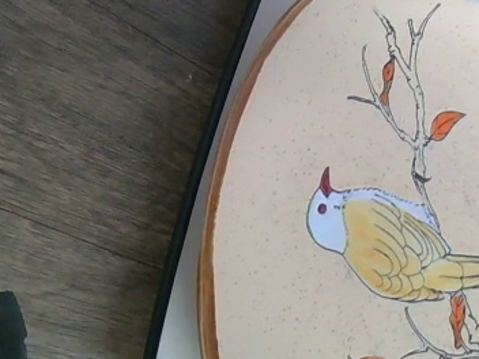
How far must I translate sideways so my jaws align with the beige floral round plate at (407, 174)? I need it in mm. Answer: right 53
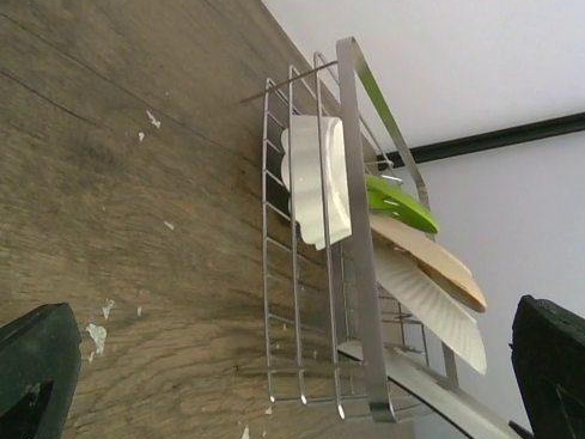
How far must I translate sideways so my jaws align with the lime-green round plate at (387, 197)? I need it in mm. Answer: right 105
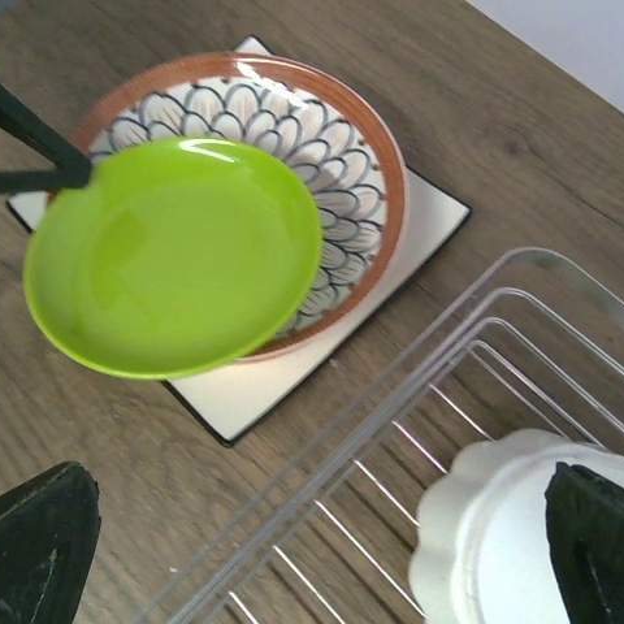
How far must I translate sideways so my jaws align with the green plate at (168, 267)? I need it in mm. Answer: left 83
